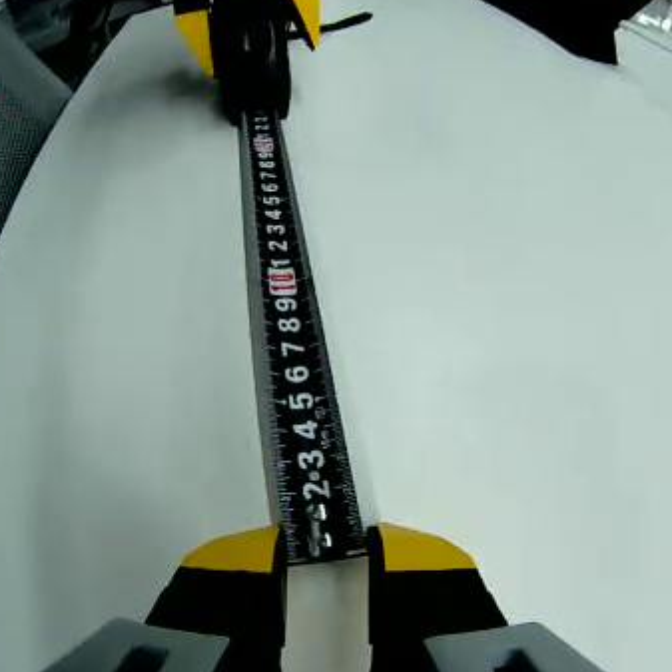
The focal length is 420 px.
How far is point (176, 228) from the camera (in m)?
0.199
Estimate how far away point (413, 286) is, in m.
0.176
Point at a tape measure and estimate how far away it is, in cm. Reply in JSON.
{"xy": [306, 445], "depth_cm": 12.9}
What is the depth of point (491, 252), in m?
0.184
